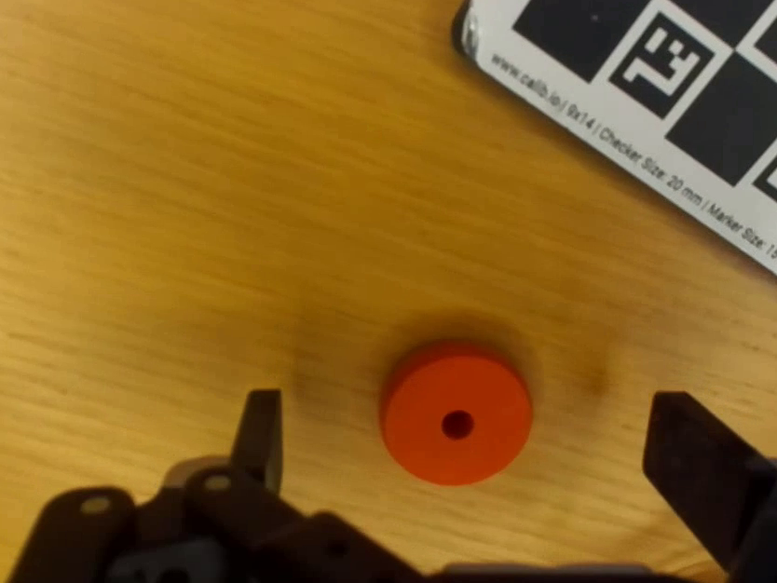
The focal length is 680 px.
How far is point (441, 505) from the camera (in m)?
0.182
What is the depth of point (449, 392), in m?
0.159
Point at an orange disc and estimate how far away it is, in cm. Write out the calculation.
Position in the image: (457, 413)
Opposite edges: (388, 381), (522, 448)
Size in the image = √((522 - 388)² + (448 - 381)²) = 150 px
Real size ≈ 3.6 cm
Depth = focal length × real size / size in the image = 680 × 3.6 / 150 = 16.3 cm
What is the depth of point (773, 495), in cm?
11.1
